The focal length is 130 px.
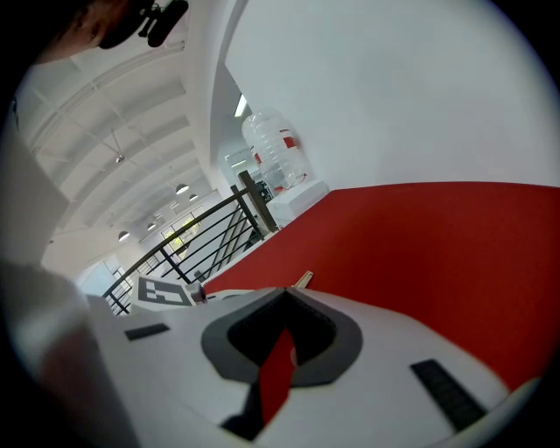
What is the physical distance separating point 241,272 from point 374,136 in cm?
70.1

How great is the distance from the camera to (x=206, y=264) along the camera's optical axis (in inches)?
107.78

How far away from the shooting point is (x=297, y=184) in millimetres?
756

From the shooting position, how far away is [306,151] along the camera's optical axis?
70.2 cm

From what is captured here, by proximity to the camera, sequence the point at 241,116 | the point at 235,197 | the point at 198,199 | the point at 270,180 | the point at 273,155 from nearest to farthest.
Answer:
1. the point at 273,155
2. the point at 270,180
3. the point at 235,197
4. the point at 241,116
5. the point at 198,199

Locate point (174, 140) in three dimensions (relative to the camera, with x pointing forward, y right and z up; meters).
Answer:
(3.230, -3.560, 2.721)

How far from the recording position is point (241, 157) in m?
4.406

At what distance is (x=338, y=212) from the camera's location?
1.562 feet

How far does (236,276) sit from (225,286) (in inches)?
2.06

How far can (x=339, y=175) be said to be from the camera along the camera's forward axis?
2.055 ft

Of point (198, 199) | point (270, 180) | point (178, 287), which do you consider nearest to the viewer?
point (178, 287)

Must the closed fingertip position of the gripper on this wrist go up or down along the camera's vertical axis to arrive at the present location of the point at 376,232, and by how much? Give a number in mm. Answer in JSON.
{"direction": "up", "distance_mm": 29}

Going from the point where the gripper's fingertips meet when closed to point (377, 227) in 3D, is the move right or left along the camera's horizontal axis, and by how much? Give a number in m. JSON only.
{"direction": "right", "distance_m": 0.251}

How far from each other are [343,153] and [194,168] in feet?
19.014

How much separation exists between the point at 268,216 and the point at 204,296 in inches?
88.04

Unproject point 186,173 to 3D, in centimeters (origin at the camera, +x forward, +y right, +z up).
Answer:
(443.2, -380.2, 195.1)

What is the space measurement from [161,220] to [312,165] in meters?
6.311

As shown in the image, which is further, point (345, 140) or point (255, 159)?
point (255, 159)

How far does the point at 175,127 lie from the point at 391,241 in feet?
16.640

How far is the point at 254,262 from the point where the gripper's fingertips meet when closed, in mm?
368

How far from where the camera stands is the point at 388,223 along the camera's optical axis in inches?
11.28

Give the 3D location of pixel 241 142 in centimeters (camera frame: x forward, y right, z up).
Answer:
(400.8, -140.3, 274.9)

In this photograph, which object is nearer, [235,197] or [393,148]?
[393,148]

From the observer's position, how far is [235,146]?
396.2 cm

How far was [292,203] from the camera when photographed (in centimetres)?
62.8

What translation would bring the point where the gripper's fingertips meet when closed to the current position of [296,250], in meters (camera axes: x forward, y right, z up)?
(0.288, 0.050, -0.033)

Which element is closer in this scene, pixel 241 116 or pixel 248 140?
pixel 248 140
